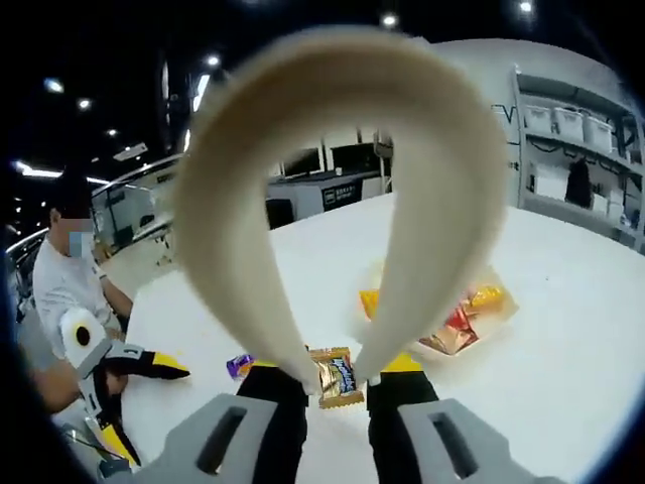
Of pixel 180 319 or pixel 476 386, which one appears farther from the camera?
pixel 180 319

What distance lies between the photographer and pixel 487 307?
200mm

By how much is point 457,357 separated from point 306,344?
0.17m

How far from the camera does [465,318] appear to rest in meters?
0.19

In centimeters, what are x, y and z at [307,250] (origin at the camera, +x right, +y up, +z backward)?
(-5.9, 0.0, -48.8)

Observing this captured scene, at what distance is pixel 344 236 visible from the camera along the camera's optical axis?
1.773 feet

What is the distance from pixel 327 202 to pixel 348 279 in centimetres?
187.7

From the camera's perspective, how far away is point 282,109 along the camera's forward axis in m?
0.03

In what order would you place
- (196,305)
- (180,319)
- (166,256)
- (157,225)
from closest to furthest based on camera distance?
(180,319) → (196,305) → (157,225) → (166,256)

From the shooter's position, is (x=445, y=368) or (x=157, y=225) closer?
(x=445, y=368)

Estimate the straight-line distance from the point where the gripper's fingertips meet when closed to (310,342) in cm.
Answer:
12.7

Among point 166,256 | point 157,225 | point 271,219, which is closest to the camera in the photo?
point 157,225

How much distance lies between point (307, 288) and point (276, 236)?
315 millimetres

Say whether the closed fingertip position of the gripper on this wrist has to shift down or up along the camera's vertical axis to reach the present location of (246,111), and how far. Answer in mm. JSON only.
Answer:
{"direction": "up", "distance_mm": 78}

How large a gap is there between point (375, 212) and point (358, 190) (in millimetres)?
1683

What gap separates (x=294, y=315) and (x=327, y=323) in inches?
1.99

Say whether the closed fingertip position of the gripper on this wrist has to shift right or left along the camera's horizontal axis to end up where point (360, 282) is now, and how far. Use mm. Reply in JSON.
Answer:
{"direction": "right", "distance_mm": 32}

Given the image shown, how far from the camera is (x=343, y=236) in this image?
54.1cm

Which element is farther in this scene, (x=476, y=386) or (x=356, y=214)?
(x=356, y=214)

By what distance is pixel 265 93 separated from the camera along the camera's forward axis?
0.084 feet

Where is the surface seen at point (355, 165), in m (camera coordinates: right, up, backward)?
(0.295, 1.150, -2.709)

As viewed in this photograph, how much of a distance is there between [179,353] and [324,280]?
26.3 centimetres

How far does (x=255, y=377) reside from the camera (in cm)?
7.3

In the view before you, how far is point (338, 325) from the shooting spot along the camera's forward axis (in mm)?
258

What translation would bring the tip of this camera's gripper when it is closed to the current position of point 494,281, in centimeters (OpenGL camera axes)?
(20.7, 1.3, -9.9)

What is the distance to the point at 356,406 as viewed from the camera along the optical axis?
0.15 meters

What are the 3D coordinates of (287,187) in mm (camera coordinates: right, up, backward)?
(-538, 751, -2387)
